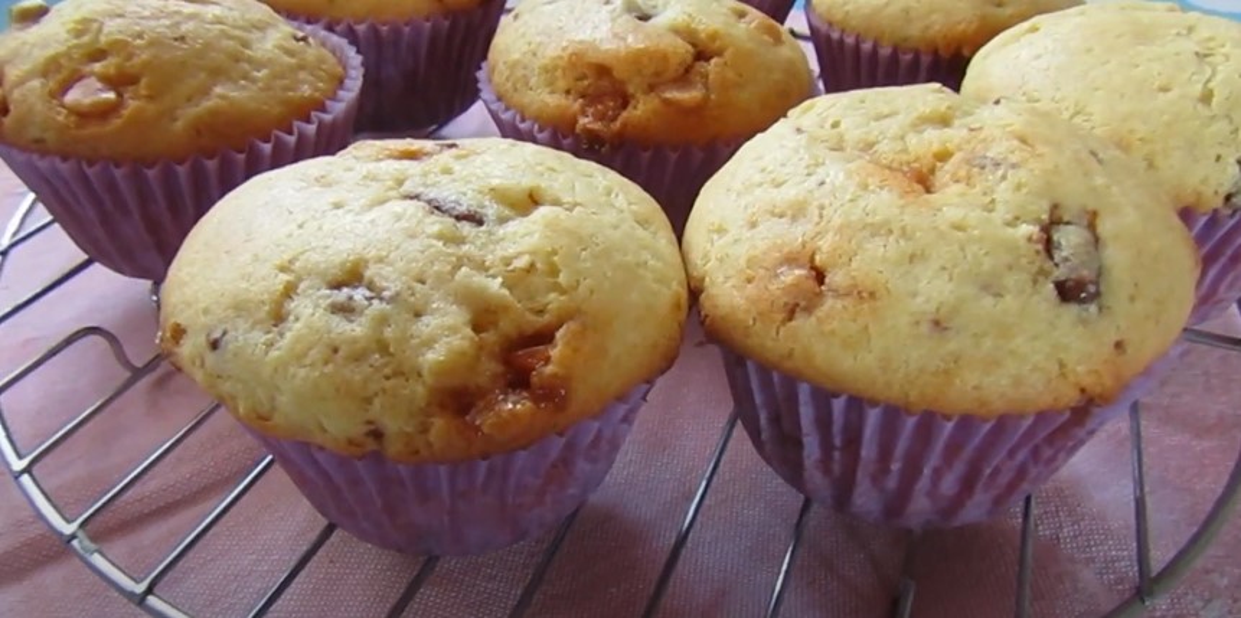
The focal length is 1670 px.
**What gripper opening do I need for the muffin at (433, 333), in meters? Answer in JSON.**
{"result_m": 0.074}

